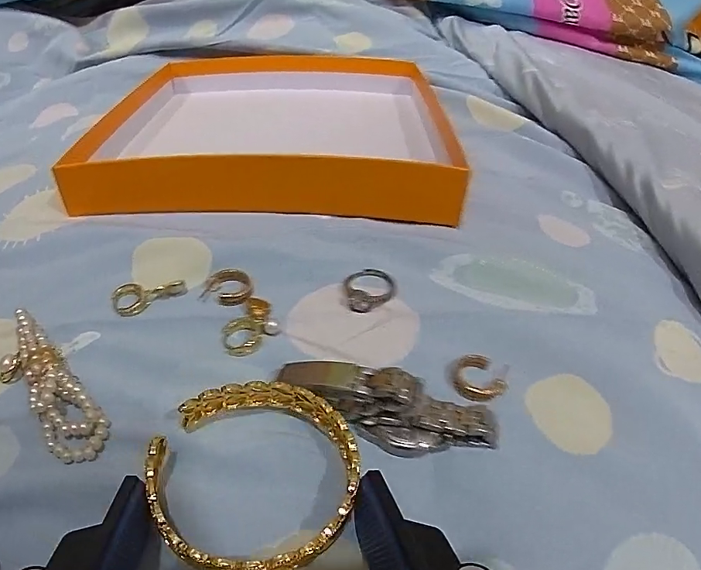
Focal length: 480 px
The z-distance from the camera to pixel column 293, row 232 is 8 inches.
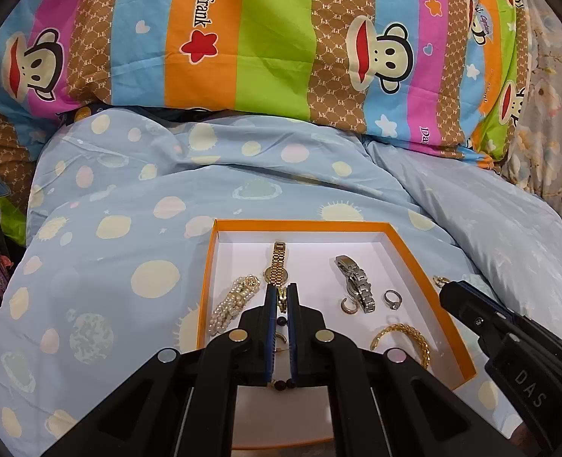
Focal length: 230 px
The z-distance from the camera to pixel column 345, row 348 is 3 inches.
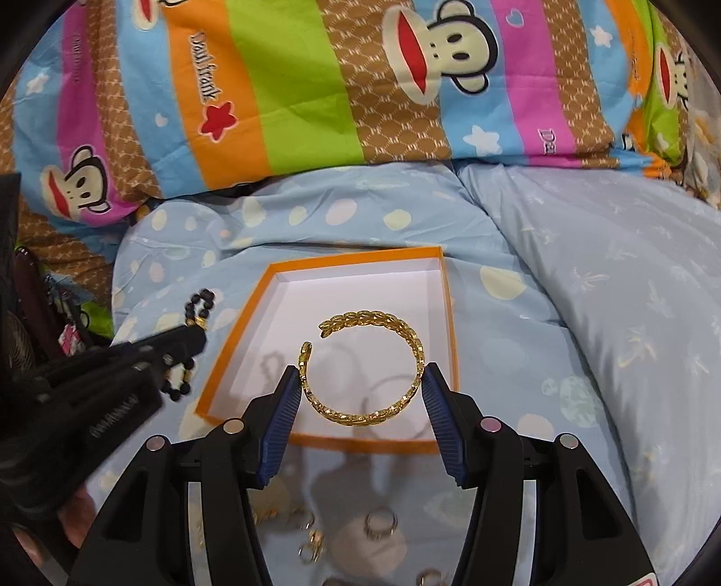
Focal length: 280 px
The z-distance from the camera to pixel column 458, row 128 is 15 inches.
